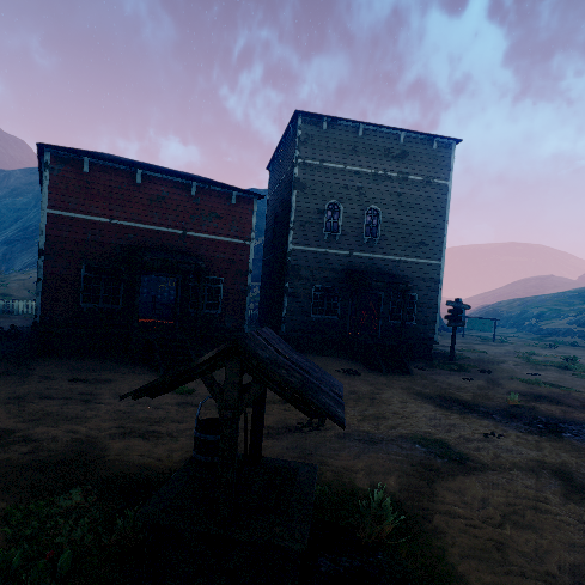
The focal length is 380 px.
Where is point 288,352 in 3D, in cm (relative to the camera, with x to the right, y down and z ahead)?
(-4, 65, 411)

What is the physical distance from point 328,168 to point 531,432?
44.6 ft

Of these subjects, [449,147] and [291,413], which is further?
[449,147]

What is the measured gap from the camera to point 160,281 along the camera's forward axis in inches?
892

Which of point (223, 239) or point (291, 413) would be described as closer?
point (291, 413)

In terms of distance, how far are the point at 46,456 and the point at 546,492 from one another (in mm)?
7749

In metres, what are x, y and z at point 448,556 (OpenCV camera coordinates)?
(1.73, 2.95, 4.21)

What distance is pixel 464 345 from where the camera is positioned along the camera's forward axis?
3031cm

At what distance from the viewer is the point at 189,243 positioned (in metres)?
15.6

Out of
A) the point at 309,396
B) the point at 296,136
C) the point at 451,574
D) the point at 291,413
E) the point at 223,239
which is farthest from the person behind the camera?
the point at 296,136

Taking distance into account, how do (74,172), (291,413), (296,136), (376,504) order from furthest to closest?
(296,136) > (74,172) > (291,413) > (376,504)

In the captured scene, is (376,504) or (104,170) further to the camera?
(104,170)

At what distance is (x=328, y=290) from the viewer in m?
18.5

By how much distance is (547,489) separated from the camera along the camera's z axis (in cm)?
604

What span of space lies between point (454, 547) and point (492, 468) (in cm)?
269

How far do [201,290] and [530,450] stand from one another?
35.3 feet

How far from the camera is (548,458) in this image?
24.1 ft

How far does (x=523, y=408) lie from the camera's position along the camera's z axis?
11.3m

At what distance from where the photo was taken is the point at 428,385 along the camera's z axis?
1343 cm

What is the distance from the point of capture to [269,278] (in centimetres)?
2235

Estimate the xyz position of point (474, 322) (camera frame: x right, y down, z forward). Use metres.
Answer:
(17.82, 2.96, 38.22)

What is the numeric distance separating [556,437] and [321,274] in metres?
11.3

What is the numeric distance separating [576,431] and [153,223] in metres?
14.7
